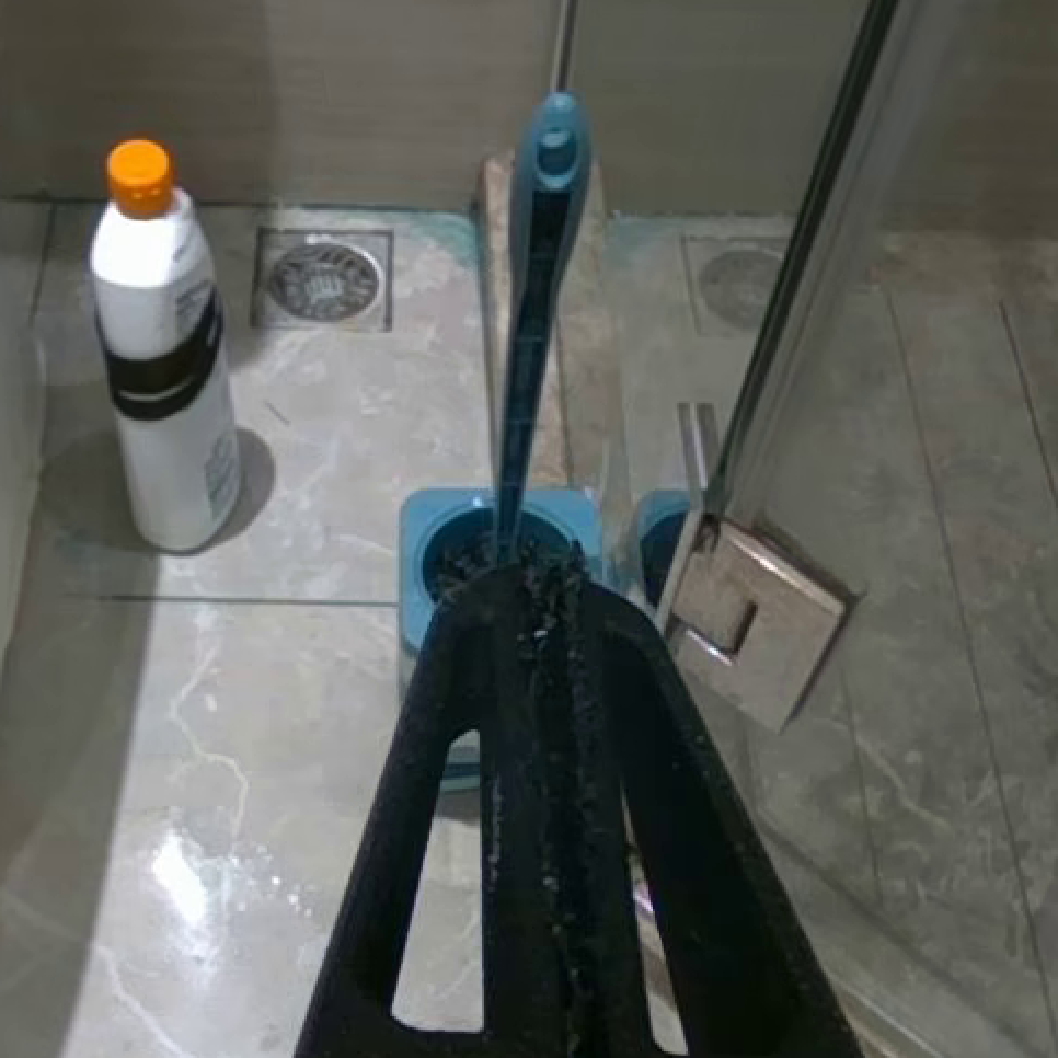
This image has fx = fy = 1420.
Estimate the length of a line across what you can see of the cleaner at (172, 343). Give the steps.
Real size ≈ 6.3 cm
Edges: (105, 355), (224, 334)
Size in the image = √((224 - 105)² + (355 - 334)²) = 121 px
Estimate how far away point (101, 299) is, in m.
0.683
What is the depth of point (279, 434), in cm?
86.2
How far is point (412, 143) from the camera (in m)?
0.915
